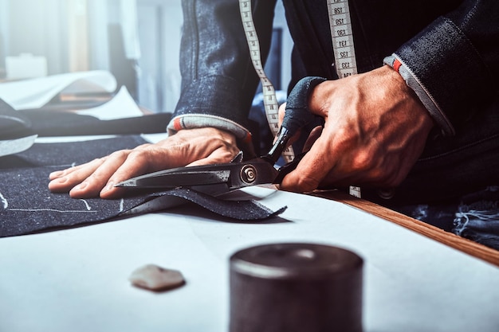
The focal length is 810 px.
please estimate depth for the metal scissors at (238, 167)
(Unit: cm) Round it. 90cm
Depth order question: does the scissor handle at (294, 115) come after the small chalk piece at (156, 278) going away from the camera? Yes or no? yes
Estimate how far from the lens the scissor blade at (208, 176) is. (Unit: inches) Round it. 35in
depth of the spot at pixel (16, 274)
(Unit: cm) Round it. 71cm
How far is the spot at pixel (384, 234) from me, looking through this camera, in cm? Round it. 77cm
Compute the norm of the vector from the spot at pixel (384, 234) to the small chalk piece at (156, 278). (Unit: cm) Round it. 23cm
